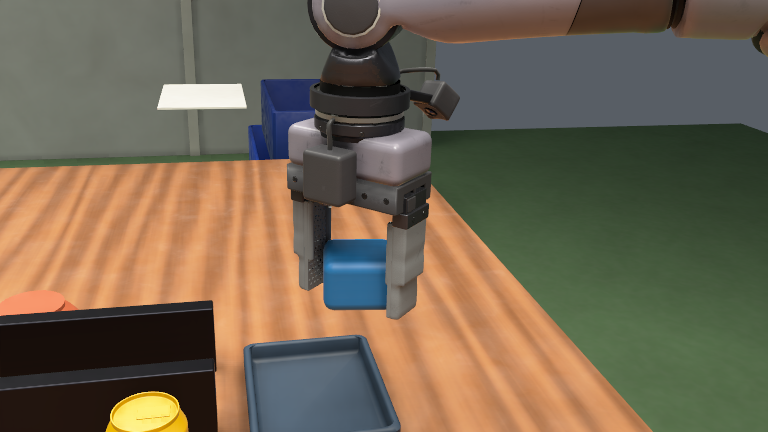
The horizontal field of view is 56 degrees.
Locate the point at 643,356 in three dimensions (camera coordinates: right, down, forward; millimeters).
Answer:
(890, 482, 2486)

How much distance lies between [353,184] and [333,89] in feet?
0.213

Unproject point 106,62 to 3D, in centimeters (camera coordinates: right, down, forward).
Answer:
(-162.4, -89.8, 424.4)

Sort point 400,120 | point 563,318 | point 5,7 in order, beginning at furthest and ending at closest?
point 5,7, point 563,318, point 400,120

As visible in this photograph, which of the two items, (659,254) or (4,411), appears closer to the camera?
(4,411)

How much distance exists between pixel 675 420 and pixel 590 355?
386mm

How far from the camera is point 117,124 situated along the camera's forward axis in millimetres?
4382

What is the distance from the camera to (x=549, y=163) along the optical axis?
464.0cm

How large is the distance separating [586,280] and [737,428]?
0.992 metres

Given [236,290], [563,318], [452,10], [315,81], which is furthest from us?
[315,81]

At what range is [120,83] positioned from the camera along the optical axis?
4303 mm

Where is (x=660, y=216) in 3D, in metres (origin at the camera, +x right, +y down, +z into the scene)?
(1.445, 0.003, 3.791)

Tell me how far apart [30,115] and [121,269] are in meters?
3.690

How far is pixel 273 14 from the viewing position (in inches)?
171.56

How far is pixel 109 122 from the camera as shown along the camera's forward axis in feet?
14.330

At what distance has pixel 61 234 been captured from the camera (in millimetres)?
1156

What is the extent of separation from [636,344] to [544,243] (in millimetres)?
908

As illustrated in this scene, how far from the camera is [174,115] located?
4439 mm

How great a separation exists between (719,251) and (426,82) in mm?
3207

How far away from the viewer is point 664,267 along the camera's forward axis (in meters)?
3.186

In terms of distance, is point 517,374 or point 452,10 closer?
point 452,10

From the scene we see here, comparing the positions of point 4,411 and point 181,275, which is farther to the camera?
point 181,275

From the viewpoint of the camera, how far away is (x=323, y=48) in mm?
4496
